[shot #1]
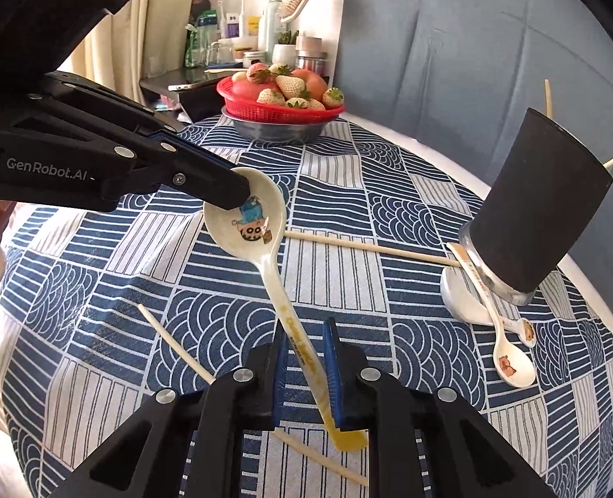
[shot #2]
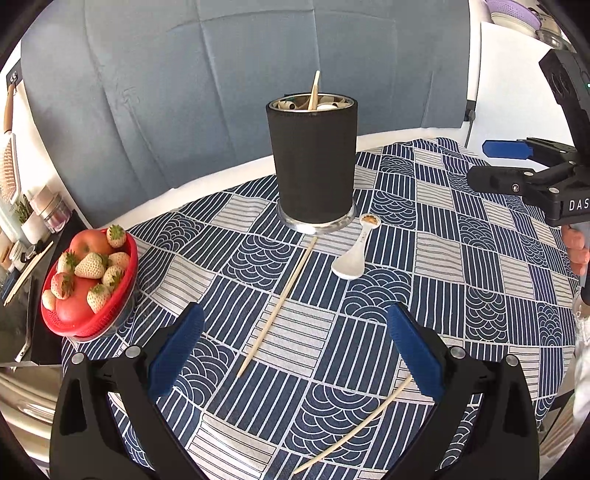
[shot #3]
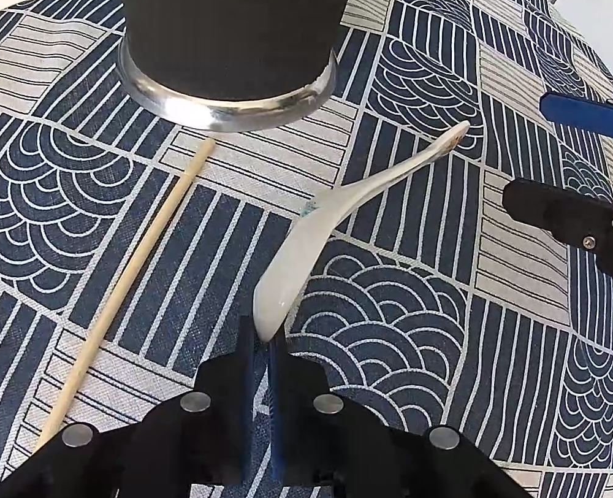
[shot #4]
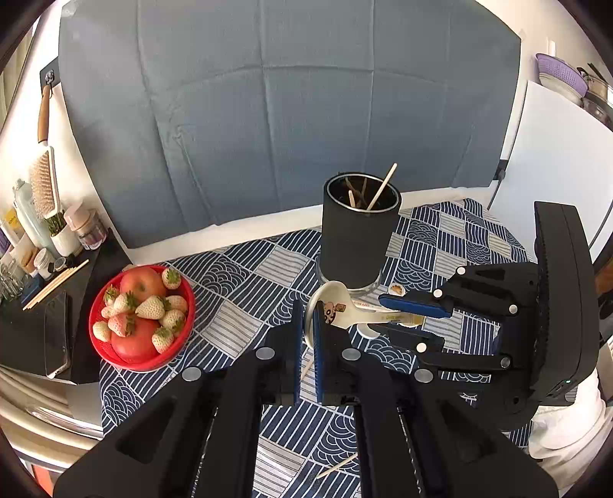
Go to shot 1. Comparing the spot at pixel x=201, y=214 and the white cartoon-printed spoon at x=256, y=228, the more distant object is the spot at pixel x=201, y=214.
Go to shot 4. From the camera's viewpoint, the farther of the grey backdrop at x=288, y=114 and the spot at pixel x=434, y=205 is the spot at pixel x=434, y=205.
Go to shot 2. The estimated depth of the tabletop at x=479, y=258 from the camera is 0.24 meters.
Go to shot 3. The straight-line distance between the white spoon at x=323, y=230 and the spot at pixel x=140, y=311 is 0.07 meters.
